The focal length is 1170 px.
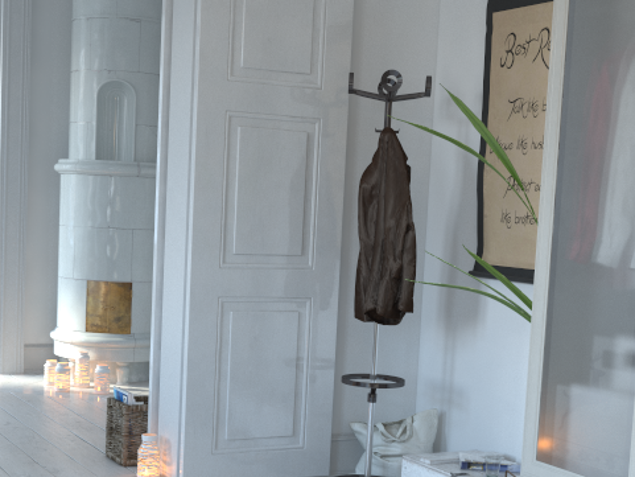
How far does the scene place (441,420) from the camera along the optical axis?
497cm

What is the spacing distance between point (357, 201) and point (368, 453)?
106 centimetres

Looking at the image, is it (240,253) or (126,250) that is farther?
(126,250)

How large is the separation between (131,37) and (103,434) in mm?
2567

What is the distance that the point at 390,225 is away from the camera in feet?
14.7

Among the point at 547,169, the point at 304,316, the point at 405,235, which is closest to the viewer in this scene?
the point at 547,169

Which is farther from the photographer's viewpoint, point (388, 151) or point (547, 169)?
point (388, 151)

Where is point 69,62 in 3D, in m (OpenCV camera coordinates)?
(-1.56, -1.10, 7.40)

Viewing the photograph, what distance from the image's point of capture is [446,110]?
5024 millimetres

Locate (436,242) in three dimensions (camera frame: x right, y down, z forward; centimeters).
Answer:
(51, 2, 506)

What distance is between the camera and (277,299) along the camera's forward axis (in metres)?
4.69

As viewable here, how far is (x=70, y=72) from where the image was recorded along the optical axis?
23.6 ft

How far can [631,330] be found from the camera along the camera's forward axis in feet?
18.0

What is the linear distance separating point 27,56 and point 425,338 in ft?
11.3

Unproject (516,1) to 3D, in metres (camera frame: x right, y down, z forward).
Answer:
(0.76, -0.90, 4.58)

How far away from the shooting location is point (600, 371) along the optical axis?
5760 mm

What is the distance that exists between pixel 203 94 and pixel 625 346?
2273 millimetres

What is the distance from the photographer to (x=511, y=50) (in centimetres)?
460

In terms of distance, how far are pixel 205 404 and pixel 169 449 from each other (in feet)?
0.92

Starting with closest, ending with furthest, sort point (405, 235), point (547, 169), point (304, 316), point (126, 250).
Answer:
point (547, 169), point (405, 235), point (304, 316), point (126, 250)

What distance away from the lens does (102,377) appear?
262 inches

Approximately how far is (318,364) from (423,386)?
57 centimetres

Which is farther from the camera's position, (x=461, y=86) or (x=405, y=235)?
(x=461, y=86)
